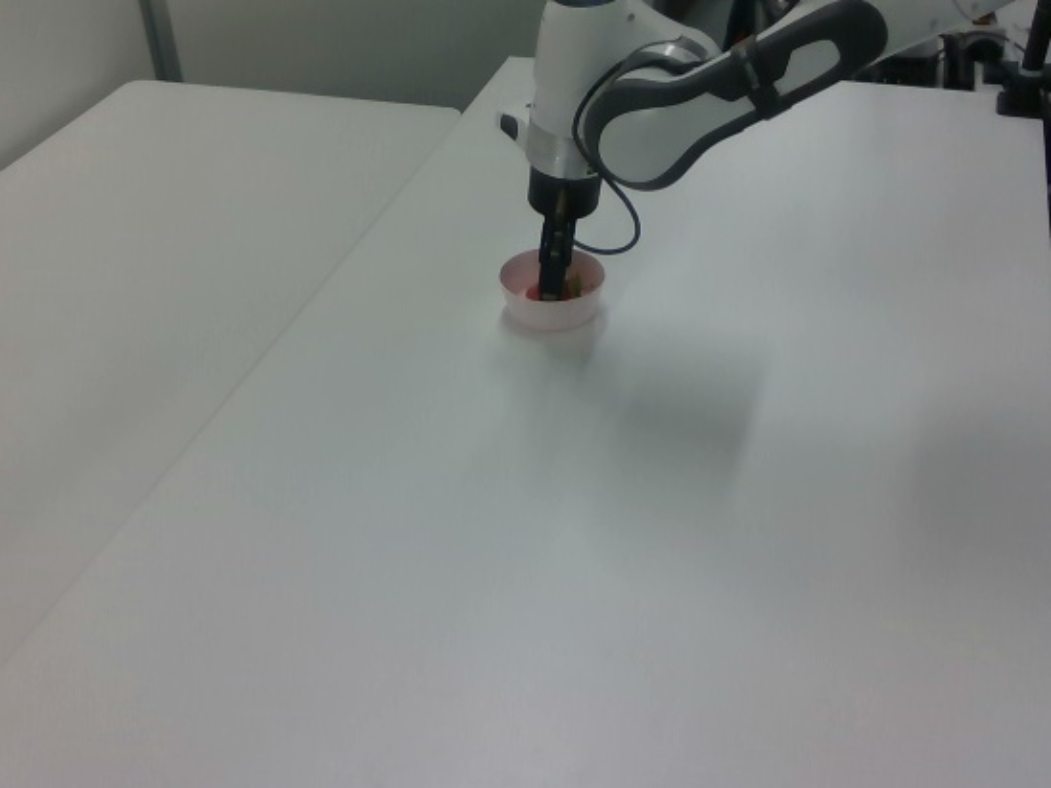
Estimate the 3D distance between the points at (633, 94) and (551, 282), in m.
0.28
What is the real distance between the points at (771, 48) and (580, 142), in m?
0.23
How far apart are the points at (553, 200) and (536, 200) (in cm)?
2.2
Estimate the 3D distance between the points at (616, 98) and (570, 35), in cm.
9.5
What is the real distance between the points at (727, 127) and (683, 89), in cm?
4.9
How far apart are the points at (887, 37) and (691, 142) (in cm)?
16.9
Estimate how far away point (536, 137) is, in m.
1.14
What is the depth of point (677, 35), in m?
1.05
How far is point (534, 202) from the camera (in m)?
1.20
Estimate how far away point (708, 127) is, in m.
0.98
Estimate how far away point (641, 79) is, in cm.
100.2
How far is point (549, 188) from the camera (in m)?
1.17
